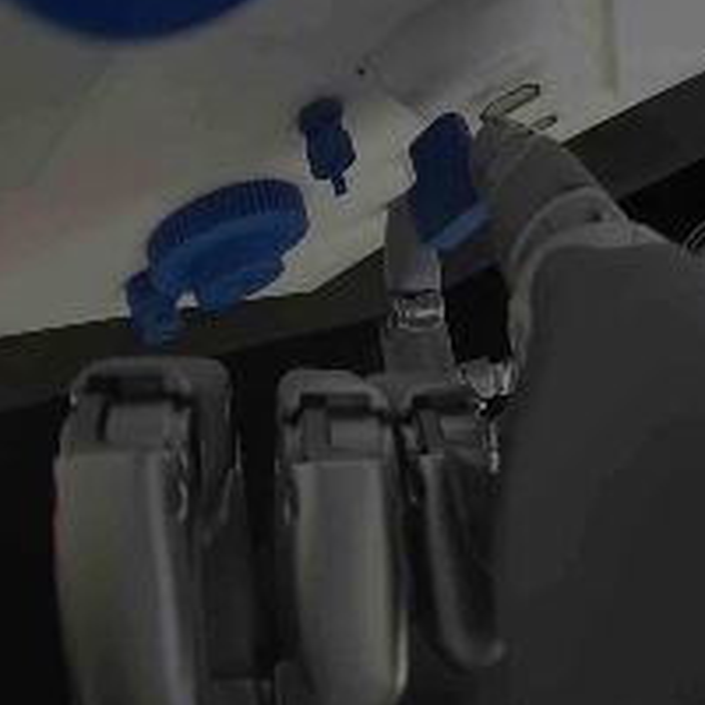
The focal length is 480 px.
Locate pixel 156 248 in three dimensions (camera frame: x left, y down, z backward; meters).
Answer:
(0.070, -0.027, -0.163)

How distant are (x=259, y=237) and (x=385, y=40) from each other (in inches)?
2.95

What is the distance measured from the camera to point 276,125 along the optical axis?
133 mm

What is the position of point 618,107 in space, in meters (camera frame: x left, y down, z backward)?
(-0.133, -0.105, -0.204)

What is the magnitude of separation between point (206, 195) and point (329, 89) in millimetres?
52

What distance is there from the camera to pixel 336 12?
0.320ft

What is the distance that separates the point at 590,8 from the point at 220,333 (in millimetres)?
306

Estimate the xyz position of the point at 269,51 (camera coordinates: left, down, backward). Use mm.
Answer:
(22, -54, -103)

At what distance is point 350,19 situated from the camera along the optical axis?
0.10 metres

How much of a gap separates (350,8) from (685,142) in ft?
1.40

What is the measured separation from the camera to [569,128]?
8.20 inches

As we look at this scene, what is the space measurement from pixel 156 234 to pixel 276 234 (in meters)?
0.04

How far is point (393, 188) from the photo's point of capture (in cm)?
22.0

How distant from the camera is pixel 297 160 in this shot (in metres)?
0.16

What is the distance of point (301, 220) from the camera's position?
176 mm

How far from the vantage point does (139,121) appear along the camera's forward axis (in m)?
0.11

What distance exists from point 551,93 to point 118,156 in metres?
0.14

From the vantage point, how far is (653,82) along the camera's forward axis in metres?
0.18
